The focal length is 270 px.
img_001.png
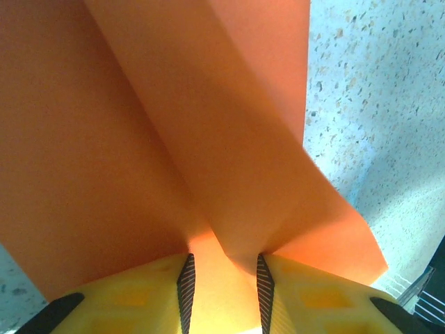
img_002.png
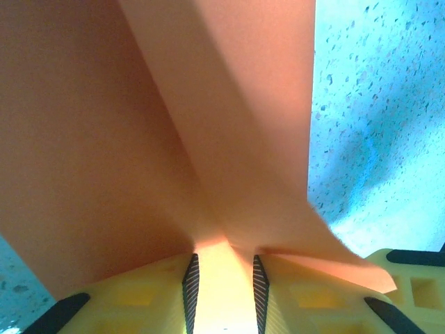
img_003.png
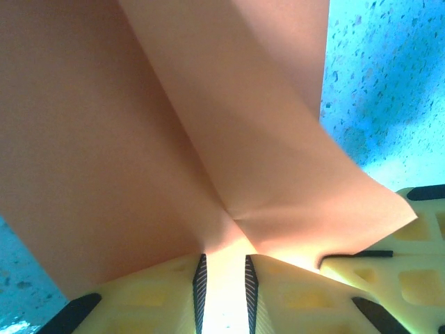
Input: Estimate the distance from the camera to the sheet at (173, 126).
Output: ~0.067 m
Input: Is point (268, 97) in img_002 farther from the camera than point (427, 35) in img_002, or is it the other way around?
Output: point (427, 35) in img_002
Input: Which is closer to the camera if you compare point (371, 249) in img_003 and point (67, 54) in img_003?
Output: point (67, 54) in img_003
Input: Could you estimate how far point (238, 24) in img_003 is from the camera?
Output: ~0.066 m
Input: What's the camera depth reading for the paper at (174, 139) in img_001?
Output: ~0.071 m
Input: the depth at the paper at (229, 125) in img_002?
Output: ~0.080 m
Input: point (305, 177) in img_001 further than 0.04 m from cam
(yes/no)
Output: yes
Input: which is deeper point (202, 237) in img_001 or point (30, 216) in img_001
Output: point (202, 237) in img_001
